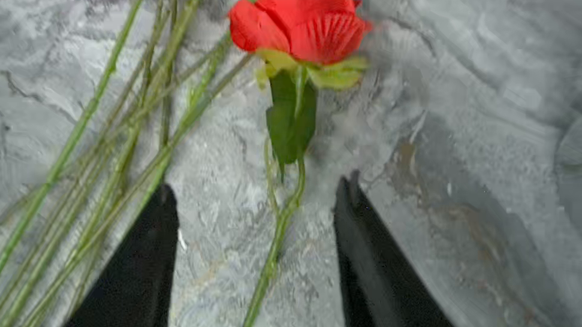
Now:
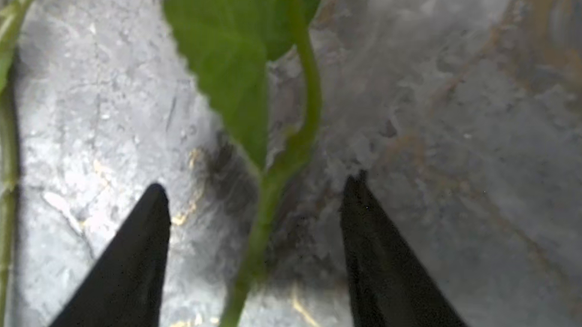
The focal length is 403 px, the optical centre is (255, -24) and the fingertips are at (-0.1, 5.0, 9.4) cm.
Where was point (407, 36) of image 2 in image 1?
[347, 164]
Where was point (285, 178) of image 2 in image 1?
[289, 221]
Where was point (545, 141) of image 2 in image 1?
[409, 223]
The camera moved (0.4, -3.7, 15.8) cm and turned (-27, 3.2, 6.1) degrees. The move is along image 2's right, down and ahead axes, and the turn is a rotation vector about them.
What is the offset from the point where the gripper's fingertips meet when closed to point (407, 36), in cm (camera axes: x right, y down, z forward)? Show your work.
In image 1: (347, 164)
Lens distortion: small
With the camera's turn undone = (347, 164) rotated by (27, -3.2, -6.1) degrees = (324, -47)
Shift in x = 324 - 407 = -83 px
Pixels from centre = 324 - 255 = 69 px
Depth = (focal length * move right - pixels from centre * move ahead) / shift = (403 * 0.4 - 69 * 15.8) / (-83) = (161.2 - 1090.2) / (-83) = -929 / (-83) = 11.2 cm
Right of the camera = (x - centre x) * depth / focal length = (407 - 255) * 11.2 / 403 = 4.2 cm
Down from the camera = (y - centre y) * depth / focal length = (36 - (-24)) * 11.2 / 403 = 1.7 cm
From the fingertips = (right, down, depth) - fingertips = (4.2, 1.7, 11.2) - (-0.1, 5.0, 9.4) = (4.3, -3.3, 1.8) cm
Between the fingers? no
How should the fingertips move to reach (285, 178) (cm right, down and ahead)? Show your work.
In image 1: (289, 221)
Lens distortion: small, but non-square pixels can throw off triangulation
Depth by eye: about 11.0 cm
Right of the camera: about 0.8 cm
Down from the camera: about 5.2 cm
From the fingertips = (right, down, depth) - fingertips = (0.8, 5.2, 11.0) - (-0.1, 5.0, 9.4) = (0.9, 0.2, 1.6) cm
Between the fingers? maybe
